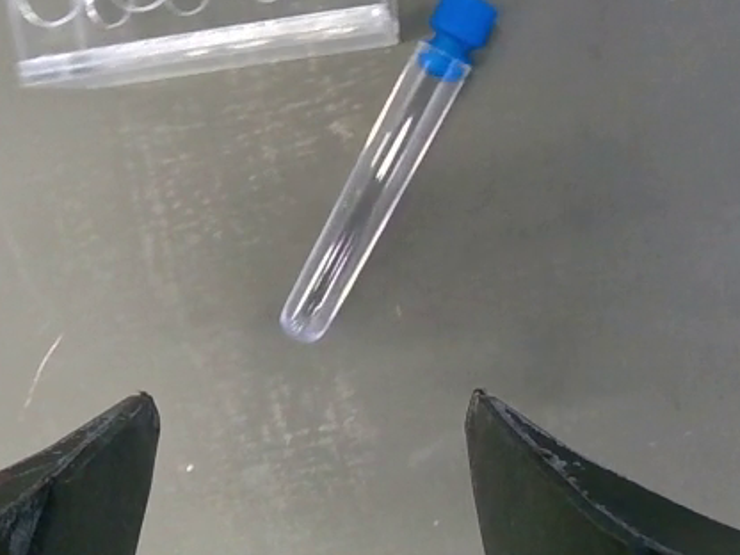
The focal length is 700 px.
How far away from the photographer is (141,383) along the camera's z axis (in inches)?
7.53

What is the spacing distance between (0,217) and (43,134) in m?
0.027

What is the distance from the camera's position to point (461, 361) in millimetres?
180

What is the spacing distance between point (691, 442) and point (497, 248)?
7.1cm

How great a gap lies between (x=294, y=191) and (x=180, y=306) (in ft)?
0.146

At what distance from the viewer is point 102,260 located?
18.3 centimetres

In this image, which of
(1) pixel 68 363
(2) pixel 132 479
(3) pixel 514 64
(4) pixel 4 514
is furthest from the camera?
(1) pixel 68 363

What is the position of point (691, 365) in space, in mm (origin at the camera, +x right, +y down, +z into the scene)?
(79, 22, 174)

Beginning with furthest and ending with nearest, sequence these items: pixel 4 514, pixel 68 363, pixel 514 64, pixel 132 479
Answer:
pixel 68 363 > pixel 514 64 > pixel 132 479 > pixel 4 514

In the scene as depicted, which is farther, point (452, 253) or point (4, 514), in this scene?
point (452, 253)

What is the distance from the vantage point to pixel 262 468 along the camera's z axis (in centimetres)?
19.4

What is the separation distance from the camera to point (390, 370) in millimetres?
182

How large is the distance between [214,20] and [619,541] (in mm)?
140

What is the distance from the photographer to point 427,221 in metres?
0.172

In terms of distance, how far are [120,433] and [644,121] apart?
130 millimetres

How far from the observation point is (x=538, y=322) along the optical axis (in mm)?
175

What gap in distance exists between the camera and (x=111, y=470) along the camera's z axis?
0.110 meters

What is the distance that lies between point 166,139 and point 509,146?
8.4cm

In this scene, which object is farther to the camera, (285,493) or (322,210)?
(285,493)

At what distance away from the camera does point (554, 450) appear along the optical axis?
0.109 metres

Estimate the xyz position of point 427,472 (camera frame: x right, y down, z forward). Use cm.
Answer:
(1.6, 5.3, 18.9)

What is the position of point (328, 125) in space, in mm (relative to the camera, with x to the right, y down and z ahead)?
(-10, -36, 169)
